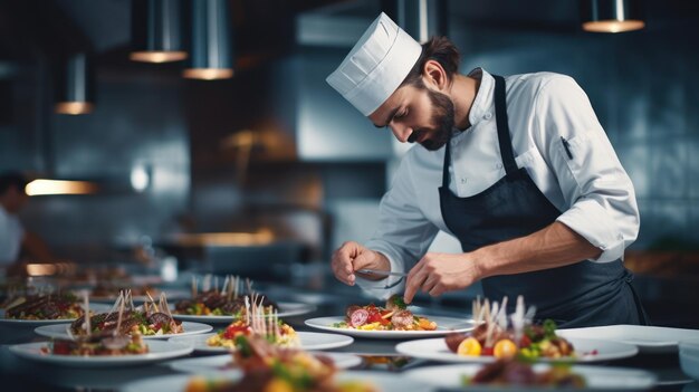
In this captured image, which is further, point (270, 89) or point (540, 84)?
point (270, 89)

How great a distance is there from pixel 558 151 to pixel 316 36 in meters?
5.54

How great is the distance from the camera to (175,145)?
971 cm

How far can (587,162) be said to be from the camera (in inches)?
98.3

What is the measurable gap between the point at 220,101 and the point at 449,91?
23.5ft

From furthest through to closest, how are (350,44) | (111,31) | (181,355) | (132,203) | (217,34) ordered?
(132,203) > (350,44) > (111,31) > (217,34) > (181,355)

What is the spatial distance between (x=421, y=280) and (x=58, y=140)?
730 centimetres

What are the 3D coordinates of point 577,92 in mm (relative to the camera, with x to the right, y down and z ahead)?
(634, -288, 2654)

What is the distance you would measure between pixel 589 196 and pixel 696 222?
11.5 ft

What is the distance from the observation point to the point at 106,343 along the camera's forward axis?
6.44ft

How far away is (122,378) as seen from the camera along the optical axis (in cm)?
183

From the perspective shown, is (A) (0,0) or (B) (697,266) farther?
(A) (0,0)

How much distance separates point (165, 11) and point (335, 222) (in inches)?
176

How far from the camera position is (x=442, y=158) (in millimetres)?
2953

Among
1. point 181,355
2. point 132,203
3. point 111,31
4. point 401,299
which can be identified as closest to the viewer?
point 181,355

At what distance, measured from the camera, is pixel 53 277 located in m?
5.22

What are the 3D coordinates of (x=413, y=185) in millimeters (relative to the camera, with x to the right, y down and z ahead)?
(209, -33, 3113)

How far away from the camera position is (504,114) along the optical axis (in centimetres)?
278

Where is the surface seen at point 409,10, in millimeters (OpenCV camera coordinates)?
(278, -864, 4453)

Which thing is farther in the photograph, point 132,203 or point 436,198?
point 132,203

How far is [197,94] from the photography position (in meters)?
9.78

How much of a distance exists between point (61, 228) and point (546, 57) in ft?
16.4

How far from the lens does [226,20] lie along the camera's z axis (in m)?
4.75
